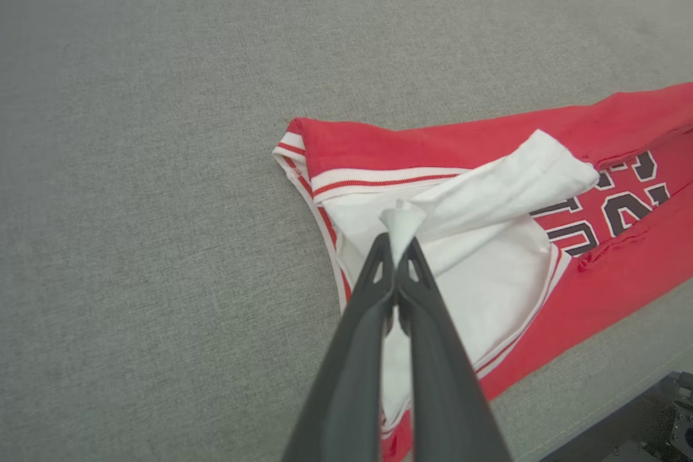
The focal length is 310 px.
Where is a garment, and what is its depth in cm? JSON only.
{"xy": [679, 187], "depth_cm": 26.0}
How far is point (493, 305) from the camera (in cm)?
18.8
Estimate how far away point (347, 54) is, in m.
0.24
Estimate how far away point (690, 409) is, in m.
0.37
